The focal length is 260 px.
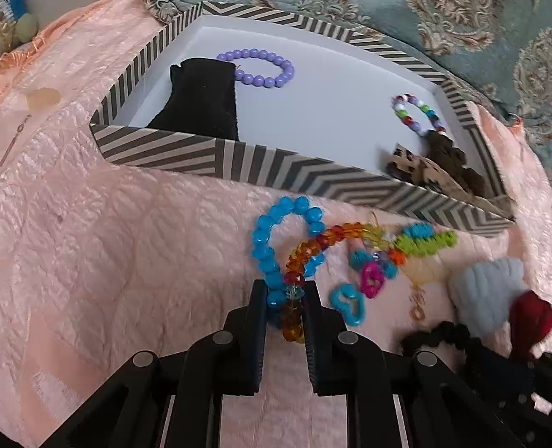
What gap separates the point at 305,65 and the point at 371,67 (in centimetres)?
9.8

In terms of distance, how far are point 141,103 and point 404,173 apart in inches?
8.10

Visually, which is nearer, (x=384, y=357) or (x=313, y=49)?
(x=384, y=357)

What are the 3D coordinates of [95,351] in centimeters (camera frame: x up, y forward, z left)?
(-6.2, 9.3, 8.9)

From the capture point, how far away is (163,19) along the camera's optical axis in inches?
9.54

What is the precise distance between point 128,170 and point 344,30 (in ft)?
0.907

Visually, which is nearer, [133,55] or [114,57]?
[133,55]

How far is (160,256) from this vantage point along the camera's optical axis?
0.125 meters

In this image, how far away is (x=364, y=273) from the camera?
0.140 m

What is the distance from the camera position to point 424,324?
5.39 inches

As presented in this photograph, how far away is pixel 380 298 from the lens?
5.51 inches

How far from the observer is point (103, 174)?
136mm

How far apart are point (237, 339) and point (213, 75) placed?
0.551 ft

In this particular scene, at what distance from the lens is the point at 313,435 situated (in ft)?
0.319

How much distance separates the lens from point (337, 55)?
0.849ft

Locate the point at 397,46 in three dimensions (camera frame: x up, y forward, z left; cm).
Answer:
(26.8, 29.3, -18.0)

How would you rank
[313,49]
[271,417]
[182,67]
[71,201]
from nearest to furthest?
[271,417], [71,201], [182,67], [313,49]

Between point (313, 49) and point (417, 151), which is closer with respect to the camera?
point (417, 151)

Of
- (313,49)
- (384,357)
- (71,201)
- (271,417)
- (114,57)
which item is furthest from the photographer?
(313,49)

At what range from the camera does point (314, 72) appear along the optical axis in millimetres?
228

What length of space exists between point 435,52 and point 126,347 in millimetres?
513

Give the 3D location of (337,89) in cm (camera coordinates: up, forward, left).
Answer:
(13.0, 22.3, -5.9)

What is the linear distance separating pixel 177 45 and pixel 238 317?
24.8 centimetres
